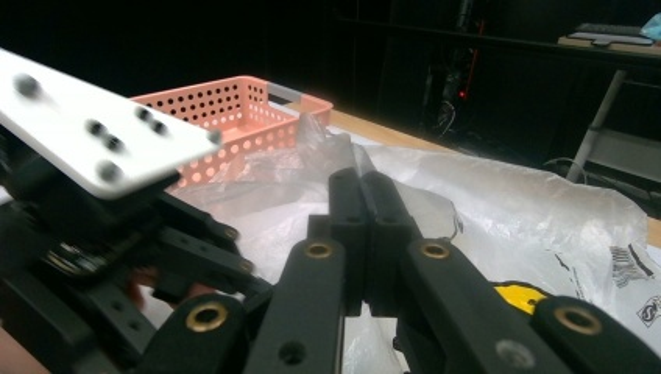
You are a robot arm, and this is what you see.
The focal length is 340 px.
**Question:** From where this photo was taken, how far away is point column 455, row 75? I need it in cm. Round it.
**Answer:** 188 cm

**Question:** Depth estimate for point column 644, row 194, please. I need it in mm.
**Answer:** 1345 mm

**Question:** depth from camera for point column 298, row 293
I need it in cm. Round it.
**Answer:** 6 cm

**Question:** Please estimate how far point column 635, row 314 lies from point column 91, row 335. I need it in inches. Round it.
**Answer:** 12 in

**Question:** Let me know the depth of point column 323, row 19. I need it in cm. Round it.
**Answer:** 141 cm

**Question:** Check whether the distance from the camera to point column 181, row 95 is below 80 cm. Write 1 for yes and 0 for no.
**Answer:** 1

